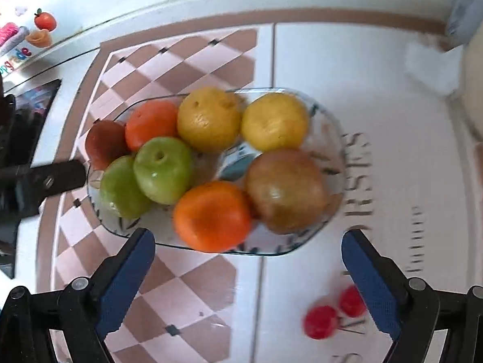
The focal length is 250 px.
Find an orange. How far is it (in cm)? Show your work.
Pixel: (211, 218)
Edge pixels: (201, 185), (224, 251)
Span in pixels = √((224 - 201)² + (251 - 185)²) = 70 px
Actual span ≈ 5.2 cm
Depth = focal length · actual span / span in pixels = 250 · 5.2 / 70 = 18.6 cm
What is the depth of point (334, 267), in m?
0.20
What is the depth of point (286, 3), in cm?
31.2
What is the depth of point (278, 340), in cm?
18.5
